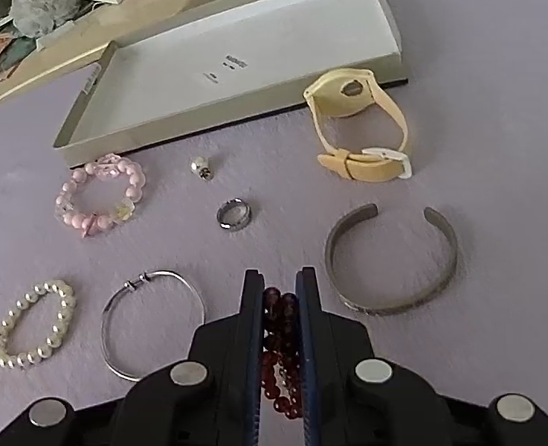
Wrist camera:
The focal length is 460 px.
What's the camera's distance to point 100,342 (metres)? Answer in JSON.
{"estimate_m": 0.257}
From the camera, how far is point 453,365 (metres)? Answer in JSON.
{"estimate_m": 0.187}
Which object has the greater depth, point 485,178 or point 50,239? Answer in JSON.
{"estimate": "point 50,239"}
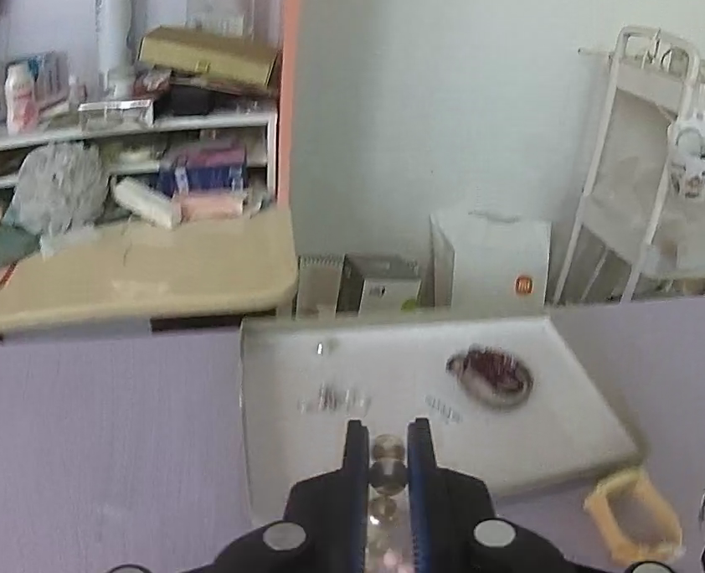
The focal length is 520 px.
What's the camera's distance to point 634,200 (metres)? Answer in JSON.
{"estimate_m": 0.810}
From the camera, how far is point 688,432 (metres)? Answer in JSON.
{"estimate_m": 0.379}
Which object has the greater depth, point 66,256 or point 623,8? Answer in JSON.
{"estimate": "point 623,8"}
